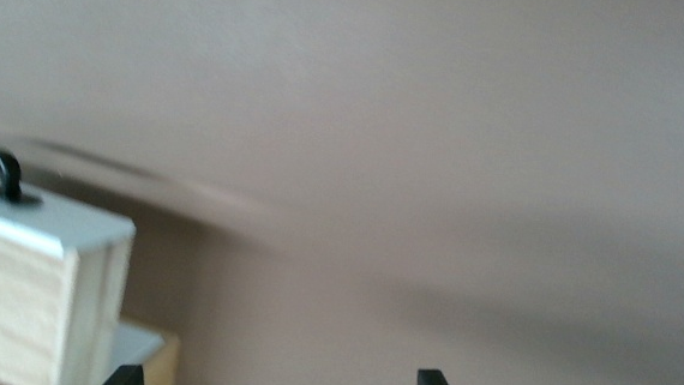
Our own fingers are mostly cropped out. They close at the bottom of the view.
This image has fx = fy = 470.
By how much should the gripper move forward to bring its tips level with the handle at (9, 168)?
0.211 m
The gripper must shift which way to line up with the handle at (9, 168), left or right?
Left
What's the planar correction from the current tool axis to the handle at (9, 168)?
0.229 m to the left, then 0.068 m up
